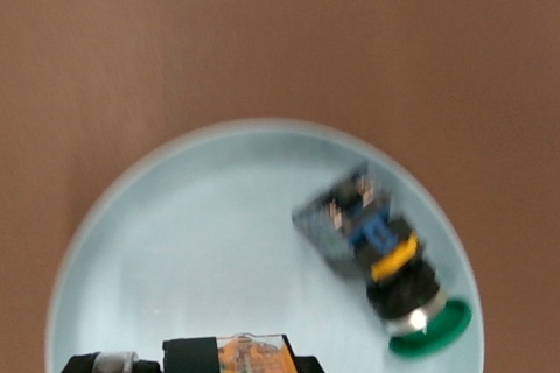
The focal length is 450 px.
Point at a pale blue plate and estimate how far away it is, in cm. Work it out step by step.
Position in the image: (189, 250)
Edges: (75, 236), (477, 297)
Span in pixels = √((477 - 75)² + (297 - 236)²) = 407 px
True span ≈ 17.3 cm
Depth = focal length · true span / span in pixels = 450 · 17.3 / 407 = 19.1 cm
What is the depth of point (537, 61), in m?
0.24
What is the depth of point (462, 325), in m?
0.18
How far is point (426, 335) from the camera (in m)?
0.18
